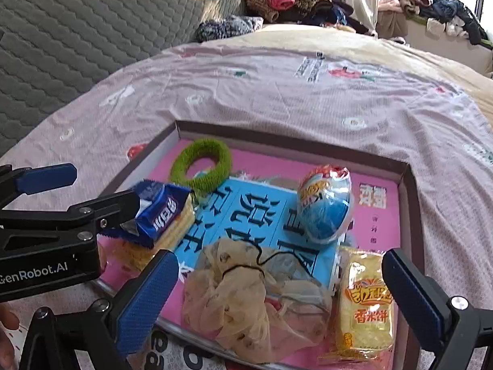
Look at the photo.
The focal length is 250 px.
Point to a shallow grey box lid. (410, 204)
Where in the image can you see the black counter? I can't answer that: there isn't a black counter in the photo.
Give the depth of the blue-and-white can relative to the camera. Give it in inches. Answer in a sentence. This image doesn't seem to have a blue-and-white can in it.
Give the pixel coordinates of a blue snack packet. (161, 210)
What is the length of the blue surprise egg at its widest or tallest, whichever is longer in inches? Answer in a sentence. The true length of the blue surprise egg, not its pixel size, is 2.6 inches.
